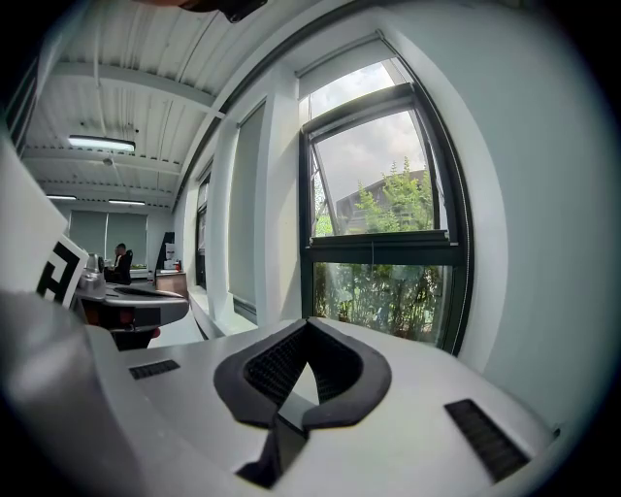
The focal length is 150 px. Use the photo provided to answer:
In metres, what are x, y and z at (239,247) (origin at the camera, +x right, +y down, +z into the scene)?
(-0.572, 0.005, 1.152)

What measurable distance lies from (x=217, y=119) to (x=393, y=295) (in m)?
2.548

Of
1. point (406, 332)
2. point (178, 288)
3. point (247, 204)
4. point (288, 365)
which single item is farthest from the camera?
point (178, 288)

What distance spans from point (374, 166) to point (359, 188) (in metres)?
0.137

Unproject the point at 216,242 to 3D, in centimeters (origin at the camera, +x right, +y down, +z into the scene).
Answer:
(-85.8, -4.0, 125.5)

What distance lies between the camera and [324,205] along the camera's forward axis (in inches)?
32.69

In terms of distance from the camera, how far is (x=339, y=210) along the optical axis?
78.0cm

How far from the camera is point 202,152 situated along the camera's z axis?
1.742 m

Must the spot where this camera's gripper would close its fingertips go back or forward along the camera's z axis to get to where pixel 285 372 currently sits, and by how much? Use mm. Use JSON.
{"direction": "back", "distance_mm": 28}

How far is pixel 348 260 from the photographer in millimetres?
682

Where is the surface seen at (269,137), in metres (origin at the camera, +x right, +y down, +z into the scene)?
(-0.199, -0.551, 0.635)

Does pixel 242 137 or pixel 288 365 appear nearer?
pixel 288 365

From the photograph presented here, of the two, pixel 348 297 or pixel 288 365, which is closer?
pixel 288 365

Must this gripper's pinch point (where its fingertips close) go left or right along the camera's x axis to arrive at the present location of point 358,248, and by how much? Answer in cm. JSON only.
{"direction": "right", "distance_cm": 23.4}

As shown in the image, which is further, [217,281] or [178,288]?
[178,288]

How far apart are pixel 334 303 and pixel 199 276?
2.590 meters

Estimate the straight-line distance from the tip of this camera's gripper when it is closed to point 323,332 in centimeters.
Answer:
2.4

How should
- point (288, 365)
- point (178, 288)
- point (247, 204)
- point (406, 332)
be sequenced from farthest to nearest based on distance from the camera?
point (178, 288)
point (247, 204)
point (406, 332)
point (288, 365)

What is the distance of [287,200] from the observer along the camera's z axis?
74.1cm

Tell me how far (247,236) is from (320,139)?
847 millimetres

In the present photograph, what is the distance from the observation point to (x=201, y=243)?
7.326ft

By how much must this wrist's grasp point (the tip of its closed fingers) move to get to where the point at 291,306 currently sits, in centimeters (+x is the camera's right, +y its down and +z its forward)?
(-8.3, 26.2, 63.6)

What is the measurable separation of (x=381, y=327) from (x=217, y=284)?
136.3 cm

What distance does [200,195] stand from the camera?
2.316m

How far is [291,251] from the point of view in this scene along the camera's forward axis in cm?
75.6

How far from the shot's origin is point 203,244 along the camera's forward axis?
2151mm

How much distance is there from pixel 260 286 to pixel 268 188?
0.446m
